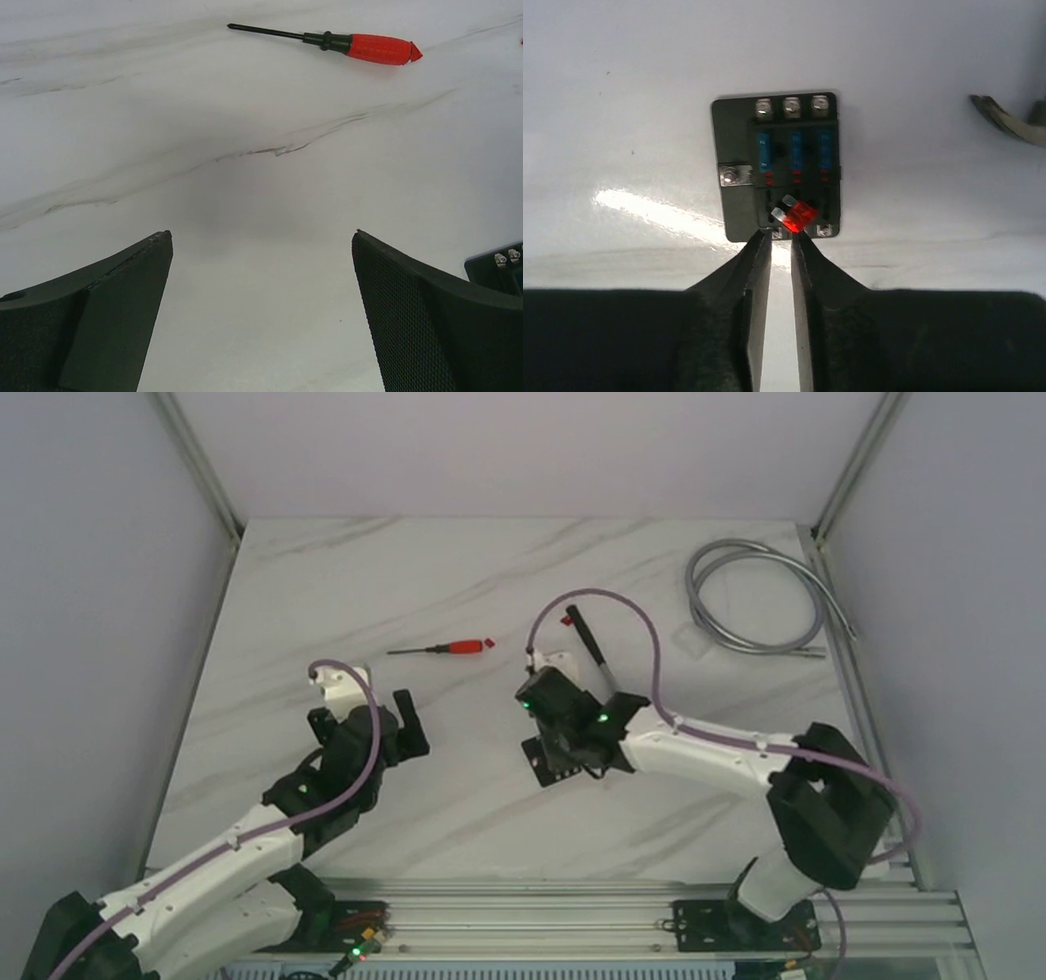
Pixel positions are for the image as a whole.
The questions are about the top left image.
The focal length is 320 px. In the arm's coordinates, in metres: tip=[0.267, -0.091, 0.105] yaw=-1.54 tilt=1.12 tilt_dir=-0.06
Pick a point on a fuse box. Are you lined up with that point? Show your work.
Fuse box: at (499, 263)
Going straight down, the gripper lands at: (230, 250)
Offset right in the picture ≈ 0.226 m
Offset up in the picture ≈ -0.010 m
Picture right, in the arm's axes = (cos(yaw), sin(yaw)) = (cos(-1.54), sin(-1.54)) = (0.031, -1.000)
Picture up, in the arm's axes = (-sin(yaw), cos(yaw)) = (1.000, 0.031)
Move = offset right * picture right + offset up * picture up = 0.226 * (0.031, -1.000) + (-0.010) * (1.000, 0.031) = (-0.003, -0.226) m
Target = tip + move = (0.267, -0.091) + (-0.003, -0.226) = (0.264, -0.317) m
Length of the move = sqrt((-0.003)^2 + (-0.226)^2) = 0.226 m
Lined up (within 0.02 m)? 0.226 >= 0.02, so no
